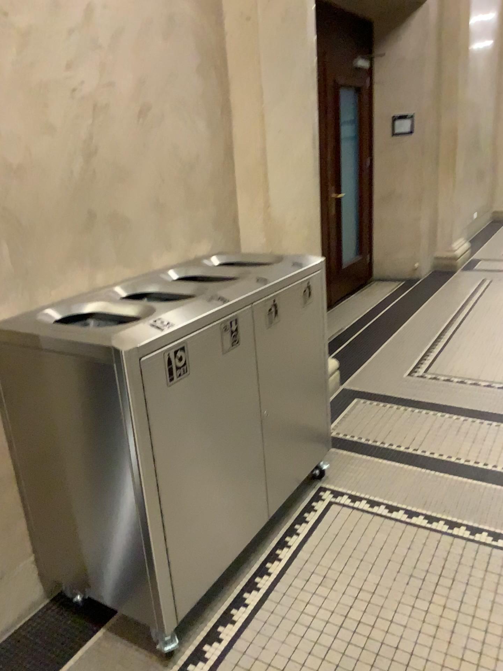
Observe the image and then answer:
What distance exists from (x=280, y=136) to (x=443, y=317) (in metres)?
2.54

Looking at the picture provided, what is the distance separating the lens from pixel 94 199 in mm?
1970

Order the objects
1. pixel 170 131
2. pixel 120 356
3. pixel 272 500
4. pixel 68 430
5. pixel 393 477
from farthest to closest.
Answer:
pixel 393 477 → pixel 170 131 → pixel 272 500 → pixel 68 430 → pixel 120 356

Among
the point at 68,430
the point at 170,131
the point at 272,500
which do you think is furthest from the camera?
the point at 170,131

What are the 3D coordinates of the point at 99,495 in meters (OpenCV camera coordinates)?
(-0.43, 0.46, 1.58)

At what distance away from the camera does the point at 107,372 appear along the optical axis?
140cm

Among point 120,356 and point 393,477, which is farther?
point 393,477

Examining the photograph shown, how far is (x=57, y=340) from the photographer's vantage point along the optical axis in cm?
147

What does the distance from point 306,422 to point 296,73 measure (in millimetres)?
1770

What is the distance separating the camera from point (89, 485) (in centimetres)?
159

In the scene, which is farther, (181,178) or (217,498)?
(181,178)

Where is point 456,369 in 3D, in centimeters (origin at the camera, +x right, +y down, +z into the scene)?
(130, 23, 356)

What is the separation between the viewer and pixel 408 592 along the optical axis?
1854 millimetres

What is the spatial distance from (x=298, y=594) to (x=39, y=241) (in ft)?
4.76

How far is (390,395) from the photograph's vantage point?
3283mm

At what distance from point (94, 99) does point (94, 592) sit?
164 cm

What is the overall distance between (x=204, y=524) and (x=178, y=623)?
1.14ft

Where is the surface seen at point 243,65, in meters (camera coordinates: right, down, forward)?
(-0.04, -1.22, 2.53)

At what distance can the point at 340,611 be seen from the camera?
1808 mm

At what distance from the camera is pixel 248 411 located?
1.91 m

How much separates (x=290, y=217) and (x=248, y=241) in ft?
1.10

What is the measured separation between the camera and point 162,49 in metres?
2.19

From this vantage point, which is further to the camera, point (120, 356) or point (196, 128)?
point (196, 128)
